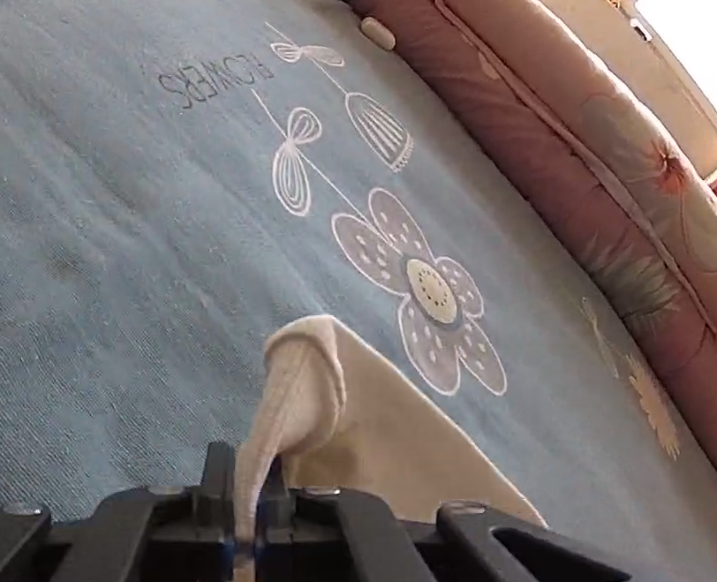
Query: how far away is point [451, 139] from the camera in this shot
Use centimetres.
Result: 75.4 cm
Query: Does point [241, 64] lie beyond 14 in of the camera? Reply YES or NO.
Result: YES
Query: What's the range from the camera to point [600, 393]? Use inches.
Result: 24.9 in
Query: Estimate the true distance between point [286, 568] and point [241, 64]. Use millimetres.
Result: 431 mm
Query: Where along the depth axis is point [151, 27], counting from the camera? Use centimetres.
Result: 40.5 cm
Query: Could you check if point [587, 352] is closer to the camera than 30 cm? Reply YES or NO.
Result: NO
